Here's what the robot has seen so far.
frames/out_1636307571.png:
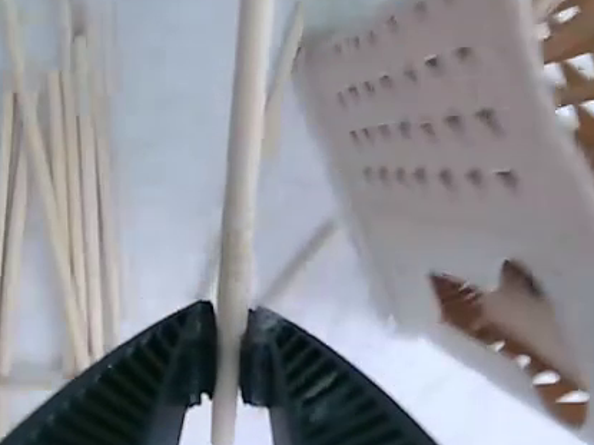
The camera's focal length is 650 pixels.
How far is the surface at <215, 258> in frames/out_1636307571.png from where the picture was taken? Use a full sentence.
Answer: In camera coordinates, the surface at <215, 258> in frames/out_1636307571.png has a depth of 27 centimetres.
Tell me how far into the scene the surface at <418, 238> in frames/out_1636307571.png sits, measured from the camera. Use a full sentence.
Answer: The surface at <418, 238> in frames/out_1636307571.png sits 23 centimetres from the camera.
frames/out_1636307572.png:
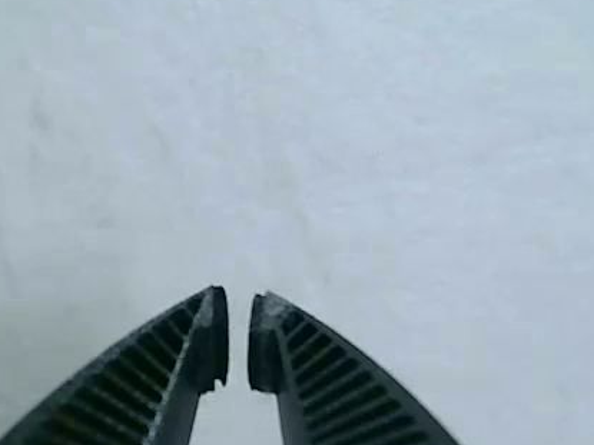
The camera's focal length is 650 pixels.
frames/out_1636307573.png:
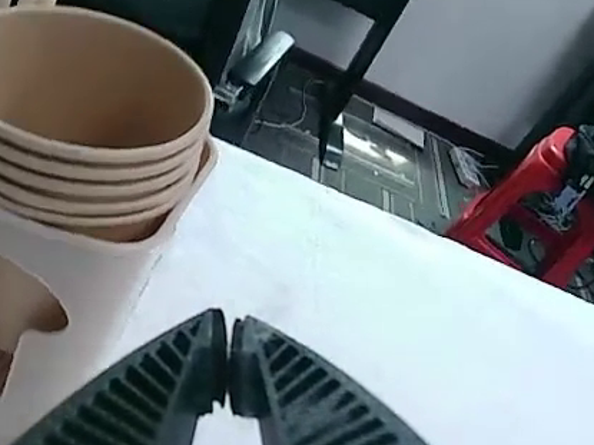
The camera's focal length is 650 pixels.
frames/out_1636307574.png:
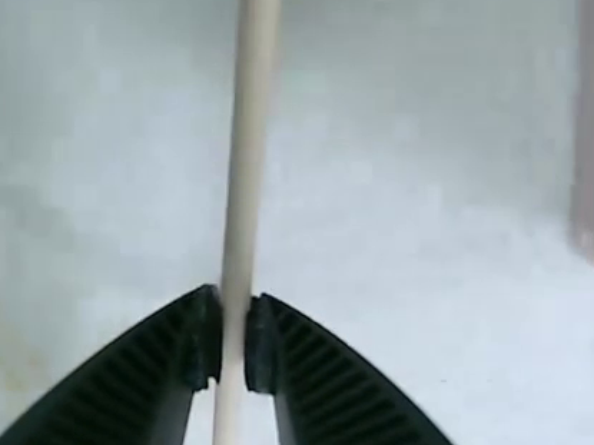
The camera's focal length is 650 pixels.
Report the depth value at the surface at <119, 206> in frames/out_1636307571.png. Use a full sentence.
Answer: The range from the camera to the surface at <119, 206> in frames/out_1636307571.png is 26 centimetres.
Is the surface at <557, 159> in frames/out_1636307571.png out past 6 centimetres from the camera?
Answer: yes
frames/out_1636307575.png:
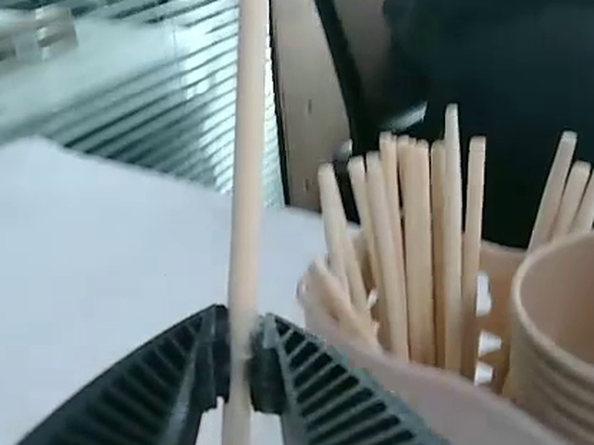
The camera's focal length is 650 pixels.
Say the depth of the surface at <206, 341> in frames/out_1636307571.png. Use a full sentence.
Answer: The estimated depth of the surface at <206, 341> in frames/out_1636307571.png from the camera is 13 centimetres.
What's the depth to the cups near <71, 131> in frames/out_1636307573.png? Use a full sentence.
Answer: The z-distance from the camera to the cups near <71, 131> in frames/out_1636307573.png is 23 centimetres.
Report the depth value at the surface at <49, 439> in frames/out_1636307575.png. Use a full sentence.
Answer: The surface at <49, 439> in frames/out_1636307575.png has a depth from the camera of 9 centimetres.
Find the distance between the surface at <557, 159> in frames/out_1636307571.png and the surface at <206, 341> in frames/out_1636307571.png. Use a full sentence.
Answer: The straight-line distance between the surface at <557, 159> in frames/out_1636307571.png and the surface at <206, 341> in frames/out_1636307571.png is 8 centimetres.
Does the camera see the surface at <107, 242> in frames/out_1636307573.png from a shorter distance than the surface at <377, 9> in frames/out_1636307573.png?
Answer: yes
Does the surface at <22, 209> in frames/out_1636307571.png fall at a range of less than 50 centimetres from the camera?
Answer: yes
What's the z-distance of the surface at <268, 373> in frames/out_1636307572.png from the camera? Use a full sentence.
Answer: The distance between the lens and the surface at <268, 373> in frames/out_1636307572.png is 12 centimetres.
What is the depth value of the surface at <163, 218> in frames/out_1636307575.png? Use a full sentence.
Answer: Along the camera's viewing axis, the surface at <163, 218> in frames/out_1636307575.png is 62 centimetres out.
